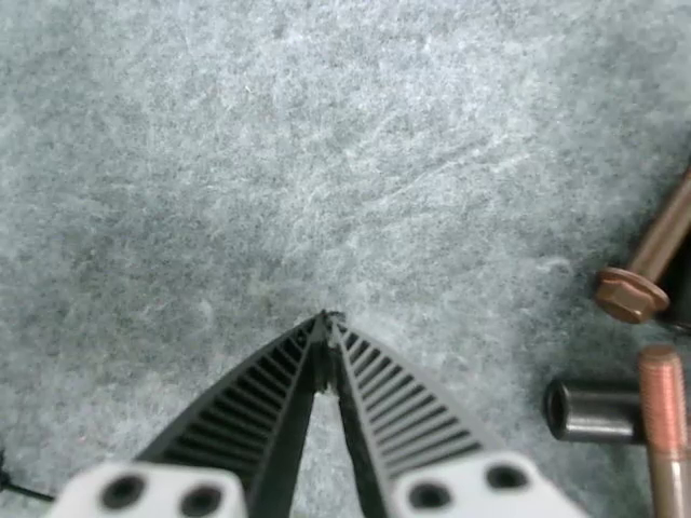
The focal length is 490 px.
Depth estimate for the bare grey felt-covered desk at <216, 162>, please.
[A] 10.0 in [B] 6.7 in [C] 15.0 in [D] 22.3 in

B

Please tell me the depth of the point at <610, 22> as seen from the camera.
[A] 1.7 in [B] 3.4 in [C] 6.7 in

C

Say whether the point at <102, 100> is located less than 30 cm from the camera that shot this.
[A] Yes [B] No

A

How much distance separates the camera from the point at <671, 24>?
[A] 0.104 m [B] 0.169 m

B

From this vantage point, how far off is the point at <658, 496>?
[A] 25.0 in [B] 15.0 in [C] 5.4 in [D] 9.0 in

C

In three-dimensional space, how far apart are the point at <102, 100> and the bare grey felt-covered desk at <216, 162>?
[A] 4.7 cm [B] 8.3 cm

A

